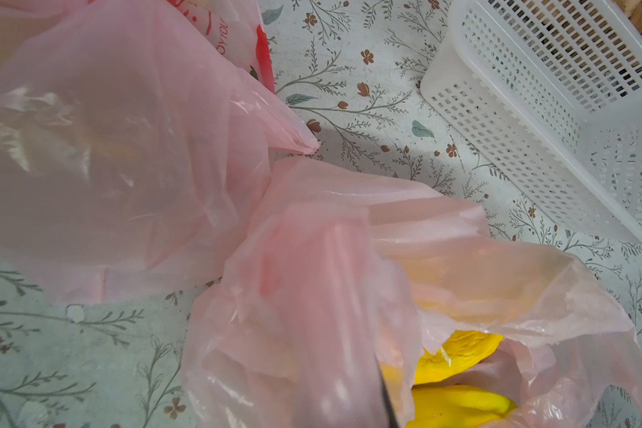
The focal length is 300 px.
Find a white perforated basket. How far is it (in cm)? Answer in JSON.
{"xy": [545, 78], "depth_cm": 44.3}
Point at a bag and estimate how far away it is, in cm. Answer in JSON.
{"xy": [117, 134], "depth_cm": 12.5}
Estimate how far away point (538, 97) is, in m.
0.43
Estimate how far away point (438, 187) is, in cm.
32.7
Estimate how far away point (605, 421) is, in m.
0.36
